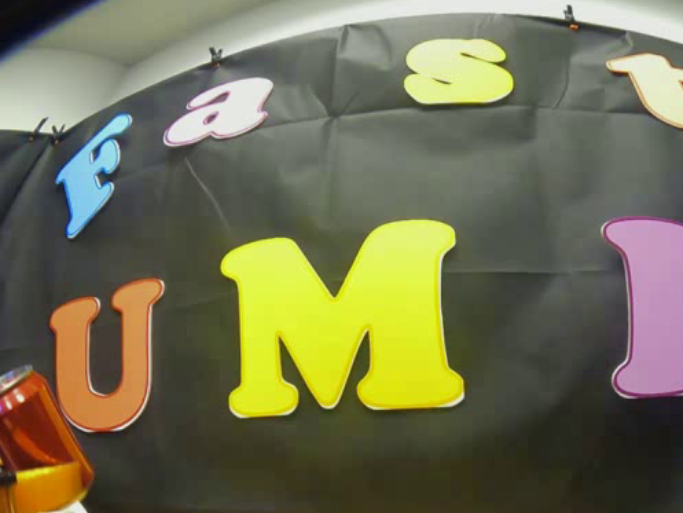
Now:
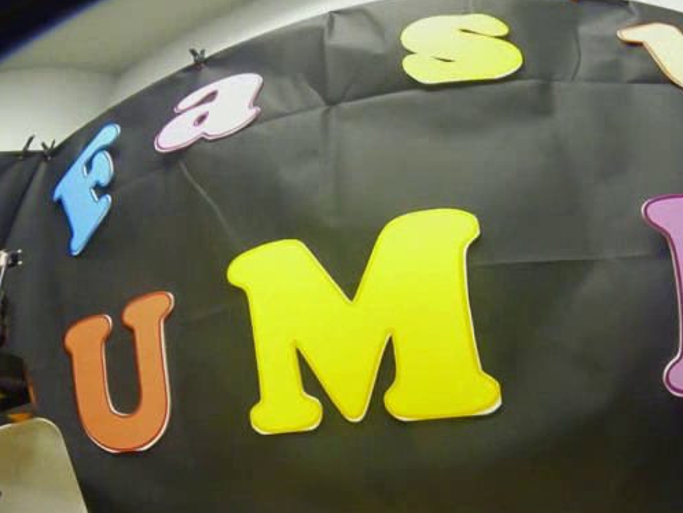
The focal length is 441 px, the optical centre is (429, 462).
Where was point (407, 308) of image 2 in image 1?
[385, 307]
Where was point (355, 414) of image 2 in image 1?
[329, 402]
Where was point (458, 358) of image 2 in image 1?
[427, 354]
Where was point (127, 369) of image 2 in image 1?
[110, 350]
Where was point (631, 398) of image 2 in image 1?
[582, 398]
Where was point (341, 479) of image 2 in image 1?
[310, 463]
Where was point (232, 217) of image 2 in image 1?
[230, 213]
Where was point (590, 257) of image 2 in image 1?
[552, 271]
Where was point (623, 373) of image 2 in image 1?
[575, 375]
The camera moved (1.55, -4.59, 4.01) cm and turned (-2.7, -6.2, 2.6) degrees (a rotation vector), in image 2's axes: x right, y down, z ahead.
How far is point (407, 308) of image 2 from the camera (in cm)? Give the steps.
Match in image 1: (385, 307)
Lens distortion: too large to triangulate
Depth by eye: about 50.2 cm
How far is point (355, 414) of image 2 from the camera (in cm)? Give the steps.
Match in image 1: (329, 402)
Lens distortion: too large to triangulate
Depth by eye: about 56.2 cm
